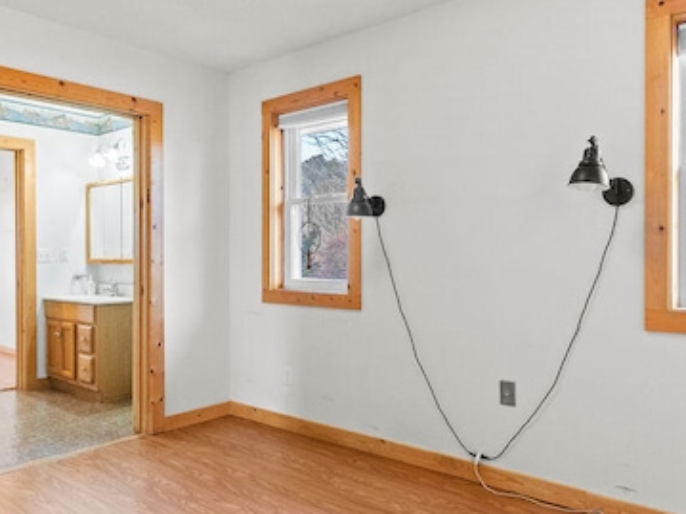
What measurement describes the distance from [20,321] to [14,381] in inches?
25.8

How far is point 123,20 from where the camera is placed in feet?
11.2

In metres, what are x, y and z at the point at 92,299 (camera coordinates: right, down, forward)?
(-2.08, 0.35, 4.99)

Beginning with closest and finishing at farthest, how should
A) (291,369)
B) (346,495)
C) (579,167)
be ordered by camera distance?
(579,167), (346,495), (291,369)

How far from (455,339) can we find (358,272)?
0.74m

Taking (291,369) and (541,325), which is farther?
(291,369)

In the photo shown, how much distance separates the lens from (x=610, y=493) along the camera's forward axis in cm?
261

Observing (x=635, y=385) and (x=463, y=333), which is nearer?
(x=635, y=385)

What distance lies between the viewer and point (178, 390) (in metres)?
4.04

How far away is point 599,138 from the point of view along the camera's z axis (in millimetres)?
2636

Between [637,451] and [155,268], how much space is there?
2924 millimetres

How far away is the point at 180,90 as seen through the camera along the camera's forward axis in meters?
4.08

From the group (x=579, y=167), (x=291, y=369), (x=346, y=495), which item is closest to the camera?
(x=579, y=167)

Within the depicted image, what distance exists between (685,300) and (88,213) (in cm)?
506

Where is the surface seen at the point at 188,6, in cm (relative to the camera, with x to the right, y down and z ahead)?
(-84, -135, 322)

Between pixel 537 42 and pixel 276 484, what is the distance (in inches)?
98.9

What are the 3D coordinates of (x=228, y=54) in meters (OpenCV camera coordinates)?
(-0.77, -1.35, 3.98)

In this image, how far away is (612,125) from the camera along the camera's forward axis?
2598mm

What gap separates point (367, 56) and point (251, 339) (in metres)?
2.05

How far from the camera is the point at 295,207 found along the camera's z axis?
410cm

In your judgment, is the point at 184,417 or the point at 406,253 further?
the point at 184,417

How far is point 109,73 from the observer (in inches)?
145

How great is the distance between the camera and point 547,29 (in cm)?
279
